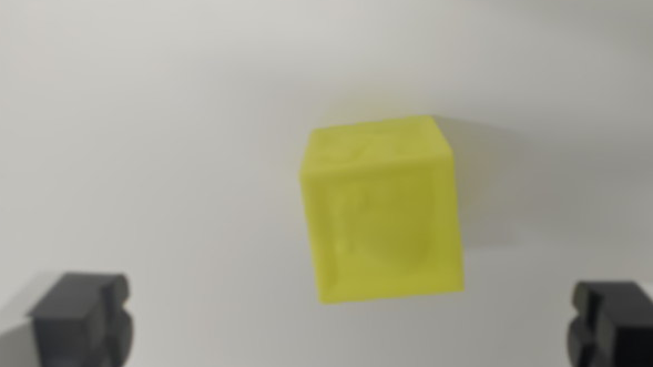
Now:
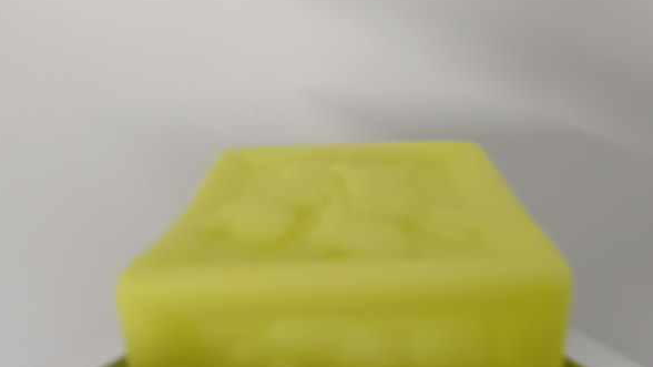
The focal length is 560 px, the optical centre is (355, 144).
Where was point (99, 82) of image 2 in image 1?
[194, 138]
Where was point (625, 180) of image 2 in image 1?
[582, 164]
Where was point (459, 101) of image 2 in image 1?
[452, 121]
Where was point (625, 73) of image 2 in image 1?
[570, 88]
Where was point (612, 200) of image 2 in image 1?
[574, 179]
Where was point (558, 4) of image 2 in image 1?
[514, 46]
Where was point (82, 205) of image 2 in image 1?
[189, 226]
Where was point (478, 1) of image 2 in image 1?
[457, 50]
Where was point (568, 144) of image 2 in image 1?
[536, 143]
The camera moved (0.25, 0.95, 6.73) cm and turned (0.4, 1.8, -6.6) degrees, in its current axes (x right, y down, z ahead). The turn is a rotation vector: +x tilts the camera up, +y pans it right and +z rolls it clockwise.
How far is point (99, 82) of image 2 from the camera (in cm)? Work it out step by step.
Same point in image 1: (194, 138)
Lens distortion: small
Without the rotation = (194, 138) rotated by (-0.4, -1.8, 6.6) degrees = (176, 122)
Disparity in x = 176 - 99 = 77 px
Pixels from centre = 176 - 355 = -179 px
Depth = (focal length * move right - pixels from centre * move ahead) / disparity = (560 * 0.25 - (-179) * 6.73) / 77 = (140 - (-1204.67)) / 77 = 1344.67 / 77 = 17.5 cm
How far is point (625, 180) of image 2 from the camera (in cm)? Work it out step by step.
Same point in image 1: (582, 164)
Lens distortion: small
Without the rotation = (582, 164) rotated by (-0.4, -1.8, 6.6) degrees = (558, 192)
Disparity in x = 558 - 625 = -67 px
Pixels from centre = 558 - 355 = 203 px
Depth = (focal length * move right - pixels from centre * move ahead) / disparity = (560 * 0.25 - 203 * 6.73) / (-67) = (140 - 1366.19) / (-67) = -1226.19 / (-67) = 18.3 cm
